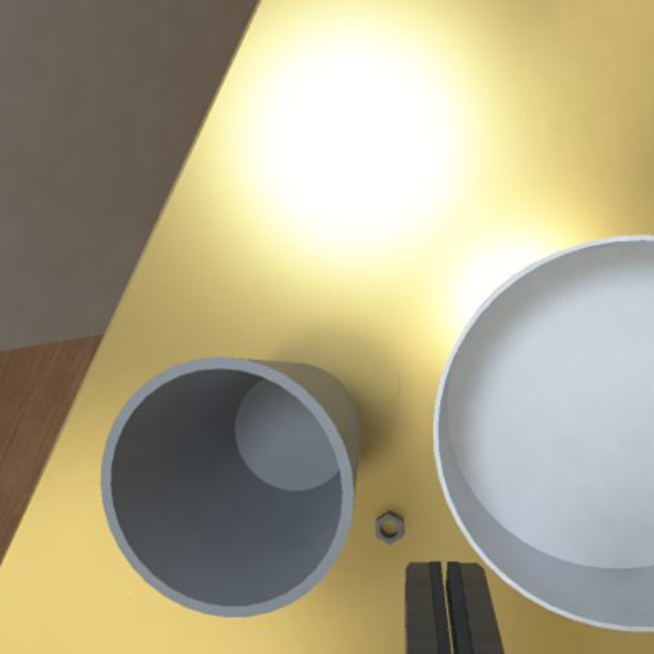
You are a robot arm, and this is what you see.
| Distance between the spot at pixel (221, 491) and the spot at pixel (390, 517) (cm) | 6.0 |
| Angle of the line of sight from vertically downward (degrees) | 13 |
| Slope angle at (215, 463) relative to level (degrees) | 82 |
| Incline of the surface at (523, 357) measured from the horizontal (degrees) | 0 |
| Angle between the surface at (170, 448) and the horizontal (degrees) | 82 |
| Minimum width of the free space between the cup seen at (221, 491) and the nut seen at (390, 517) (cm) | 1.8 |
